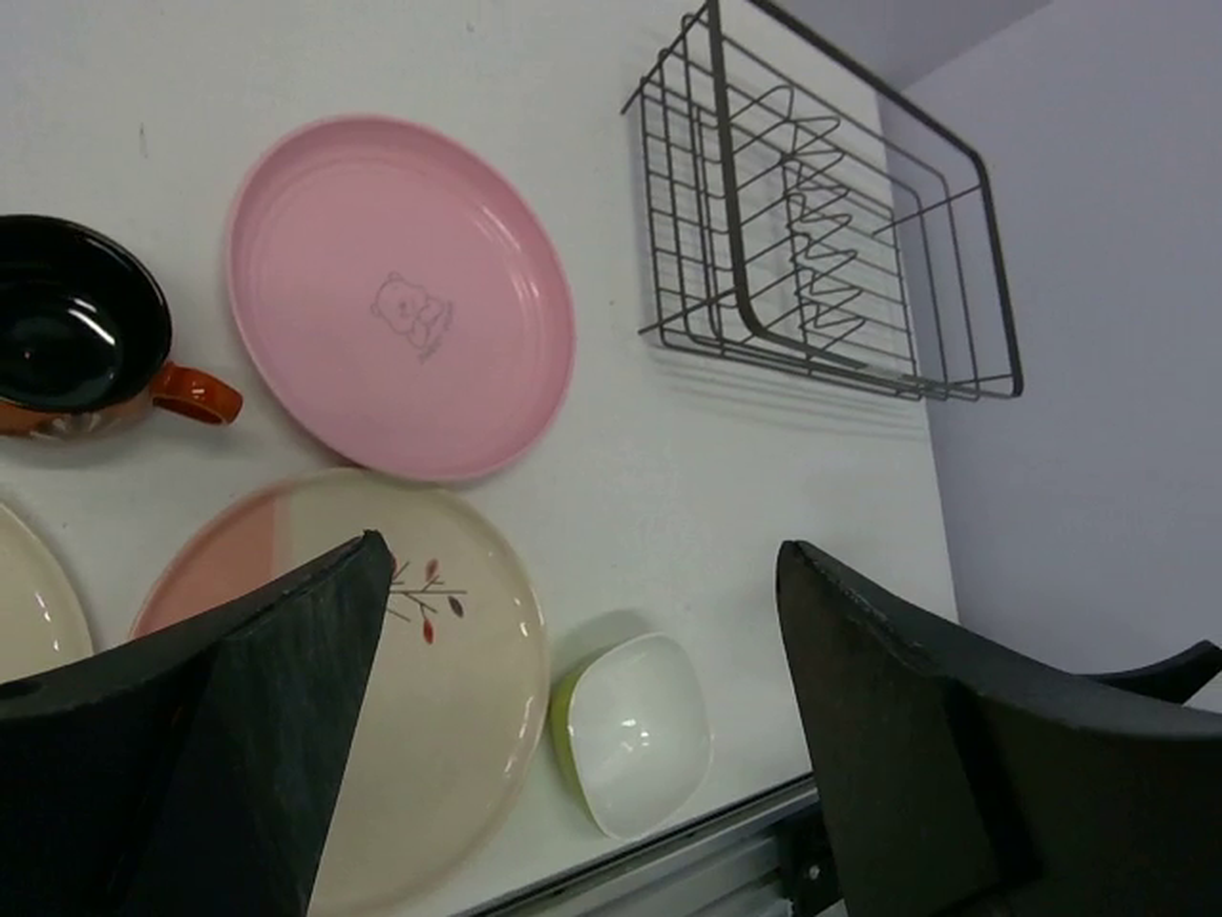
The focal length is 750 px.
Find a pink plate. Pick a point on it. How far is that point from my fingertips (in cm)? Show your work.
Where the fingertips would meet: at (578, 552), depth ≈ 14.9 cm
Pink plate: at (401, 300), depth ≈ 41.2 cm
Forward = object depth - fingertip depth = 41.2 - 14.9 = 26.3 cm
Right of the fingertips ≈ -10.8 cm
Down from the fingertips ≈ -10.7 cm
Total distance = √(forward² + right² + down²) = √(26.3² + (-10.8)² + (-10.7)²) = 30.4 cm
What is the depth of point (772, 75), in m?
0.713
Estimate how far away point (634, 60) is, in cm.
58.3
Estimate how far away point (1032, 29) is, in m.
0.778
